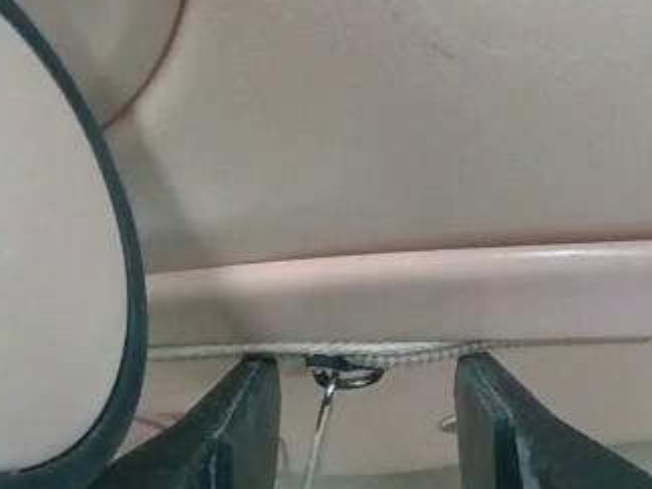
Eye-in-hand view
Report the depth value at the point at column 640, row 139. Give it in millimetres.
117
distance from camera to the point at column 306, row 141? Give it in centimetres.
11.5
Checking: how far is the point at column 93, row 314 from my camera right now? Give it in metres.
0.089
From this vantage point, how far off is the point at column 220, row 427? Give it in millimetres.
106
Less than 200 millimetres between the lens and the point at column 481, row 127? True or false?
True
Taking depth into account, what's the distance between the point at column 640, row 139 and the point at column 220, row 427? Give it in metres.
0.067
